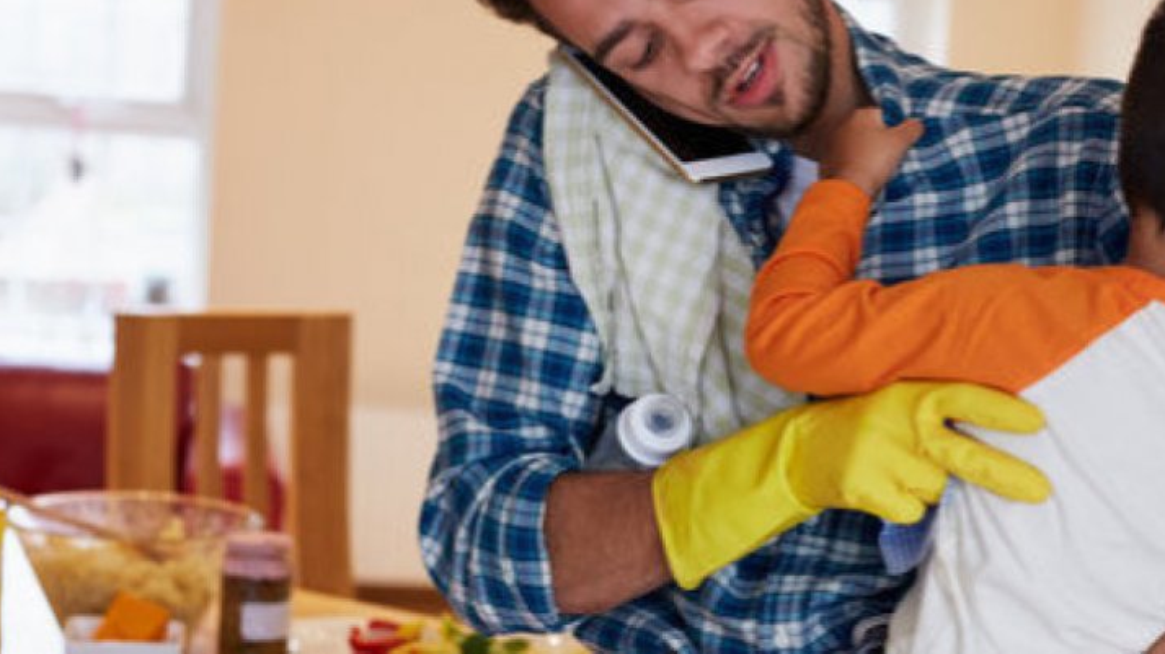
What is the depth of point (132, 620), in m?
1.865
